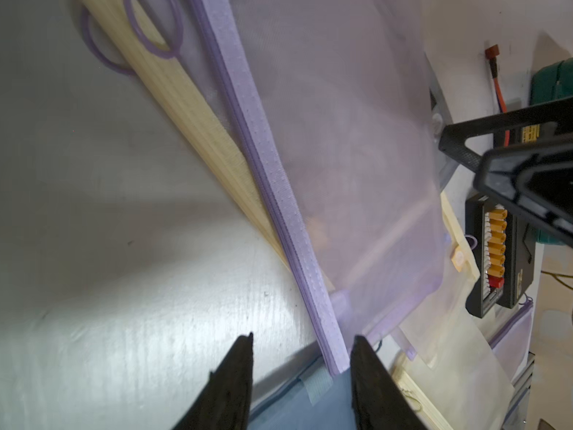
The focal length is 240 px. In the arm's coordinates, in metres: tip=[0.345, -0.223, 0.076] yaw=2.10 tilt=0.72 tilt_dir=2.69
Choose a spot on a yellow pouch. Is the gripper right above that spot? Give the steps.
Yellow pouch: pixel (195, 117)
Going straight down, the gripper lands at: (240, 292)
Error right in the image: about -0.024 m
Error up in the image: about 0.089 m
Image right, in the arm's axes = (cos(yaw), sin(yaw)) = (cos(2.10), sin(2.10)) = (-0.505, 0.863)
Image up, in the arm's axes = (-sin(yaw), cos(yaw)) = (-0.863, -0.505)
Move = error right * image right + error up * image up = -0.024 * (-0.505, 0.863) + 0.089 * (-0.863, -0.505) = (-0.065, -0.066) m
New position = tip + move = (0.345, -0.223) + (-0.065, -0.066) = (0.280, -0.289) m
Distance to move = sqrt((-0.065)^2 + (-0.066)^2) = 0.093 m
Lined up (within 0.02 m)? 0.093 >= 0.02, so no
